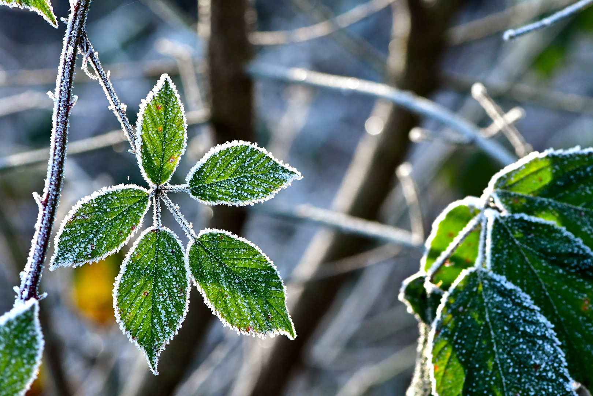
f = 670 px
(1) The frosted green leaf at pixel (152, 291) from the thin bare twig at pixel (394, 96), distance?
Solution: Roughly 7.9 inches
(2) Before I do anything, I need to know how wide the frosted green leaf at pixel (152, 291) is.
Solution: Roughly 1.0 inches
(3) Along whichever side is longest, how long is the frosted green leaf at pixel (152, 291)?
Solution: Roughly 1.9 inches
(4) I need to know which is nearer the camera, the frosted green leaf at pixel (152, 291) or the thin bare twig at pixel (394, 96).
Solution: The frosted green leaf
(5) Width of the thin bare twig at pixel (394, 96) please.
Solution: Roughly 0.3 inches
